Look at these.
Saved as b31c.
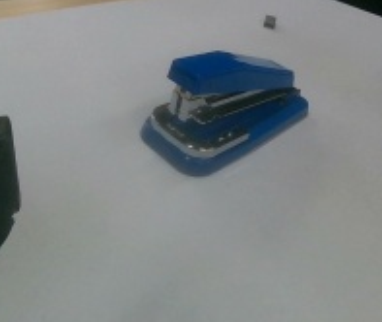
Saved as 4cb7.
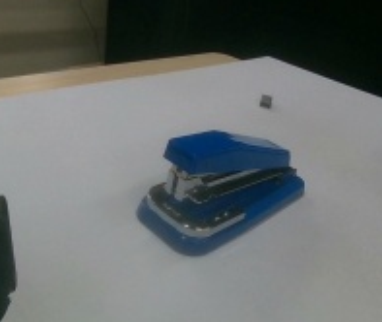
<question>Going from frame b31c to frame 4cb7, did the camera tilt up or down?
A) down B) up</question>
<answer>B</answer>
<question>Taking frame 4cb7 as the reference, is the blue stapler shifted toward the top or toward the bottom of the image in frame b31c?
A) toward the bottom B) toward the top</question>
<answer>B</answer>
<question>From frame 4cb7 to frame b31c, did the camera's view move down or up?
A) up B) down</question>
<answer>B</answer>
